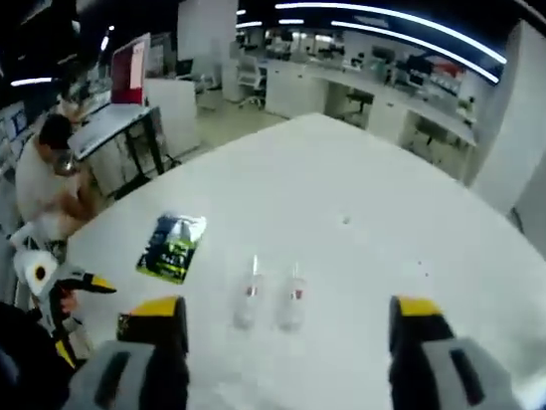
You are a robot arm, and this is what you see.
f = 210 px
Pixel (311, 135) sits 0.765 m from the camera.
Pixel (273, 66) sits 2.482 m from the camera.
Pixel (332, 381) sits 0.216 m from the camera.
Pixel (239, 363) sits 0.240 m from the camera.
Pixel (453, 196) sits 0.543 m from the camera.
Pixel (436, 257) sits 0.369 m from the camera.
